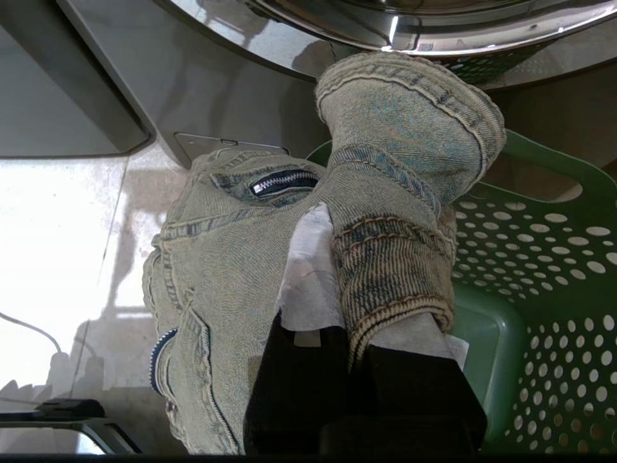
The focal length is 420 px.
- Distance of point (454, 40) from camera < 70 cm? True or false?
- True
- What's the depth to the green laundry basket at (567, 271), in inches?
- Roughly 18.4 in
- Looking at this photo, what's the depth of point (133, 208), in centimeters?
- Roughly 69.2 cm
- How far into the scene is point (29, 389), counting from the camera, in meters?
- Roughly 0.611 m
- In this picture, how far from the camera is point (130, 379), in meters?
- Roughly 0.612 m
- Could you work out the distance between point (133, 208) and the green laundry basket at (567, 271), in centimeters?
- Roughly 62.5 cm
